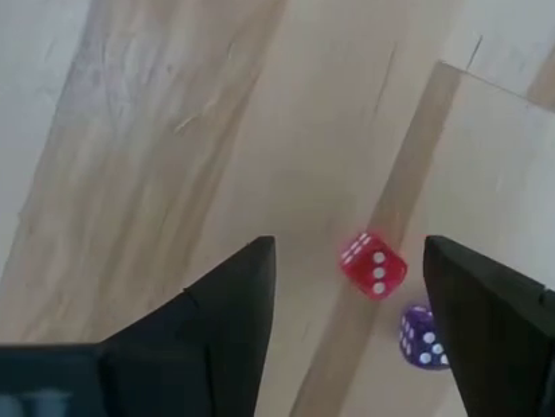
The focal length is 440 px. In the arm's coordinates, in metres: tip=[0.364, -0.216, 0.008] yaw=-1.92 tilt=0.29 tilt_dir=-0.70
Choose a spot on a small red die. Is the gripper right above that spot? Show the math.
Small red die: at (374, 267)
Going straight down, the gripper lands at: (346, 241)
Gap right in the picture ≈ 0.008 m
Gap up in the picture ≈ -0.007 m
Picture right, in the arm's axes = (cos(yaw), sin(yaw)) = (cos(-1.92), sin(-1.92)) = (-0.342, -0.940)
Picture up, in the arm's axes = (-sin(yaw), cos(yaw)) = (0.940, -0.342)
Move = gap right × picture right + gap up × picture up = 0.008 × (-0.342, -0.940) + (-0.007) × (0.940, -0.342) = (-0.009, -0.005) m
Goal = tip + move = (0.364, -0.216) + (-0.009, -0.005) = (0.355, -0.221) m
Distance to move = √((-0.009)² + (-0.005)²) = 0.010 m
Lined up (within 0.02 m)? 0.010 < 0.02, so yes
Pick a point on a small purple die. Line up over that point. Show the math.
Small purple die: at (422, 347)
Going straight down, the gripper lands at: (346, 241)
Gap right in the picture ≈ 0.020 m
Gap up in the picture ≈ -0.028 m
Picture right, in the arm's axes = (cos(yaw), sin(yaw)) = (cos(-1.92), sin(-1.92)) = (-0.342, -0.940)
Picture up, in the arm's axes = (-sin(yaw), cos(yaw)) = (0.940, -0.342)
Move = gap right × picture right + gap up × picture up = 0.020 × (-0.342, -0.940) + (-0.028) × (0.940, -0.342) = (-0.033, -0.009) m
Goal = tip + move = (0.364, -0.216) + (-0.033, -0.009) = (0.331, -0.225) m
Distance to move = √((-0.033)² + (-0.009)²) = 0.034 m
Lined up before the move (within 0.02 m)? 0.034 ≥ 0.02, so no
